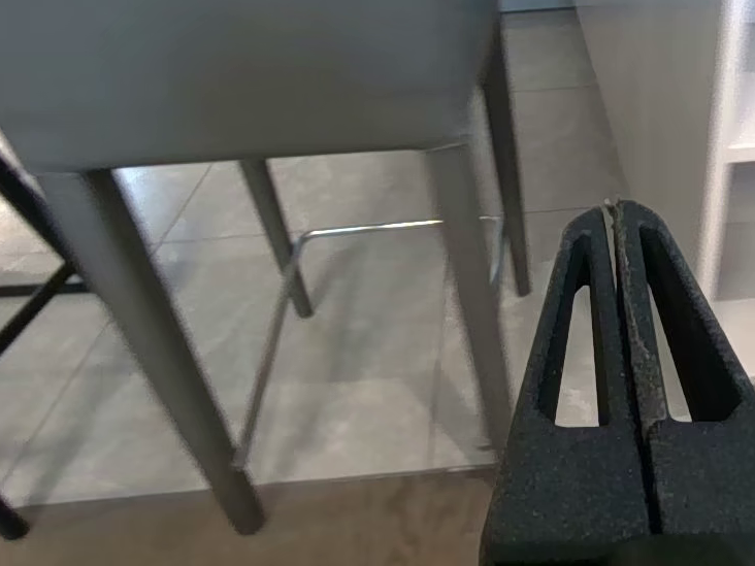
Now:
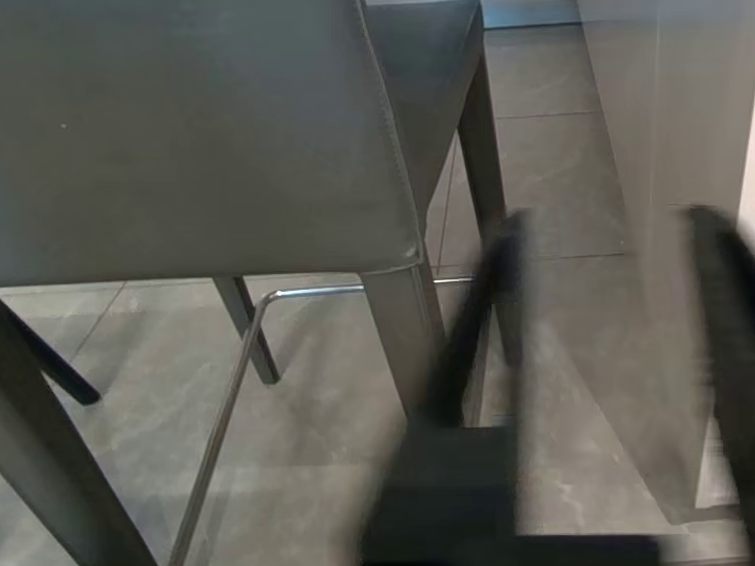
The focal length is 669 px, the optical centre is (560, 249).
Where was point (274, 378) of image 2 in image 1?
[309, 313]
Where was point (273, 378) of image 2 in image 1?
[308, 313]
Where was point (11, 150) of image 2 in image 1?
[169, 46]
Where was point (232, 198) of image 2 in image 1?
[330, 85]
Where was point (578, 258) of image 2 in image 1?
[578, 209]
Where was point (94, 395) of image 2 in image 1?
hidden
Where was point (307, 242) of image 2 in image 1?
[384, 122]
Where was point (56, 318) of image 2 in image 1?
hidden
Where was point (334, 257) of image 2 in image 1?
[404, 135]
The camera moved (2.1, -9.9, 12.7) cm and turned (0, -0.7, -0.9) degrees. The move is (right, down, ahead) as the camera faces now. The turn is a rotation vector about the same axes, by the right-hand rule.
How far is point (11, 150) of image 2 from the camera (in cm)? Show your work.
In image 1: (169, 46)
Lens distortion: small
With the camera's turn undone = (169, 46) rotated by (0, 0.7, 0.9) degrees = (183, 41)
Shift in x = 183 - 11 = 172 px
Pixels from centre = 183 - 560 = -377 px
Depth = (focal length * move right - pixels from centre * move ahead) / shift = (669 * 2.1 - (-377) * 12.7) / 172 = (1404.9 - (-4787.9)) / 172 = 6192.8 / 172 = 36.0 cm
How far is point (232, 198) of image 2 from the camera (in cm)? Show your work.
In image 1: (330, 85)
Lens distortion: small
With the camera's turn undone = (330, 85) rotated by (0, 0.7, 0.9) degrees = (342, 82)
Shift in y = 82 - 198 = -116 px
Pixels from centre = 82 - 249 = -167 px
Depth = (focal length * move down - pixels from centre * move ahead) / shift = (669 * (-9.9) - (-167) * 12.7) / (-116) = (-6623.1 - (-2120.9)) / (-116) = -4502.2 / (-116) = 38.8 cm
